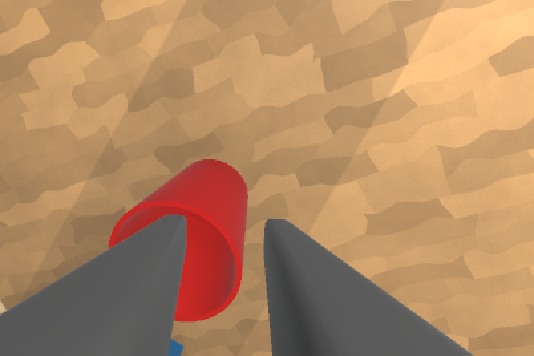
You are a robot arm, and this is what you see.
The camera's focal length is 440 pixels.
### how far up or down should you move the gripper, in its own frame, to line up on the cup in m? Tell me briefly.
A correction of 0.092 m down.

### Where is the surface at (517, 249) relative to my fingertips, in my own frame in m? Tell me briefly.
0.180 m right, 0.087 m down and 0.150 m forward.

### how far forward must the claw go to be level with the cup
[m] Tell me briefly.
0.164 m or so.

